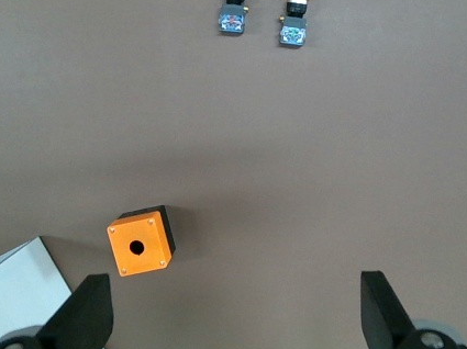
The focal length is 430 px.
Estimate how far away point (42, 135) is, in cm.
66.0
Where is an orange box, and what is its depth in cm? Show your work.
Pixel: (141, 236)
Opposite edges: (112, 248), (172, 234)
Apparent span = √((172 - 112)² + (248 - 234)²) = 62 px
Actual span ≈ 8.8 cm
Depth = focal length · actual span / apparent span = 430 · 8.8 / 62 = 61.0 cm
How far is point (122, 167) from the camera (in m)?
0.663
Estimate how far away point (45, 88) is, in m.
0.651
